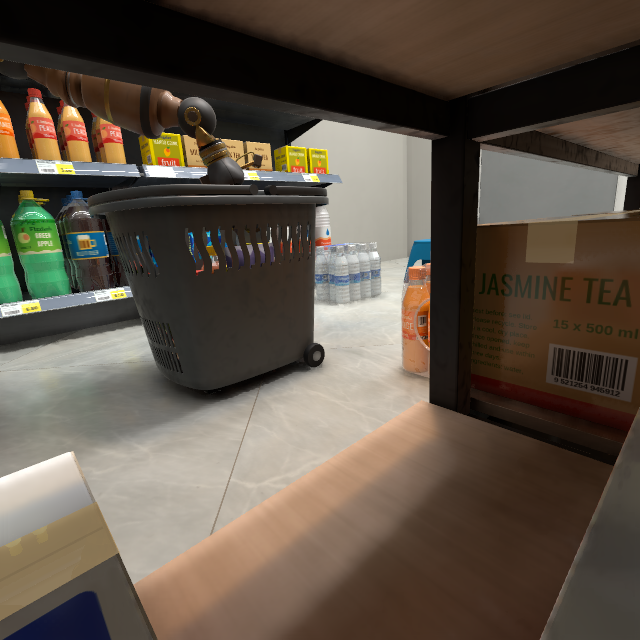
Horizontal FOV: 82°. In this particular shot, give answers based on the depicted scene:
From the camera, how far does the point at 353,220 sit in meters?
2.698

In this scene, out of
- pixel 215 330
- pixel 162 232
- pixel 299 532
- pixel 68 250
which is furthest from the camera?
pixel 68 250

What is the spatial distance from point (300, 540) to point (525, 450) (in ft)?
0.810

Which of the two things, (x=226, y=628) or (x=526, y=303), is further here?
(x=526, y=303)

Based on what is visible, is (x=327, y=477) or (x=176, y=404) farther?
(x=176, y=404)

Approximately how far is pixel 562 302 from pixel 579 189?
229.5cm

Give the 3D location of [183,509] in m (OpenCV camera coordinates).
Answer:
(-0.161, 0.224, 0.430)

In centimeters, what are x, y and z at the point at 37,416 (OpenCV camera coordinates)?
(-53.6, 18.3, 69.0)

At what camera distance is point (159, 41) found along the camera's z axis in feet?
0.637

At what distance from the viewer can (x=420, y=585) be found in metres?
0.244

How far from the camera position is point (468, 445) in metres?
0.389

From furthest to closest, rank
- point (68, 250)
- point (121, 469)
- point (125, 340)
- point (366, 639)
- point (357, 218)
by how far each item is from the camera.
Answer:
point (357, 218), point (68, 250), point (125, 340), point (121, 469), point (366, 639)

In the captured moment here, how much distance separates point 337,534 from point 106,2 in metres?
0.362

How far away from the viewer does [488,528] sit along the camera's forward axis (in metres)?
0.285

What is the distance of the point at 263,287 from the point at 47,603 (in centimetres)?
60.9

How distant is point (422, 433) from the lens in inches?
16.42

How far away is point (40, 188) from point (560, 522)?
1.911 meters

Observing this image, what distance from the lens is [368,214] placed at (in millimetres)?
2792

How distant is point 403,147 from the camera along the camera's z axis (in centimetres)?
294.3

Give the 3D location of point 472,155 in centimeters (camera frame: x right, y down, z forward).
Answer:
(16.8, -18.1, 40.1)

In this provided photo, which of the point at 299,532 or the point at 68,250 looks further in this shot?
the point at 68,250

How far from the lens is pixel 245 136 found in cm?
201.6

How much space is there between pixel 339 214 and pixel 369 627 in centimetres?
256.0
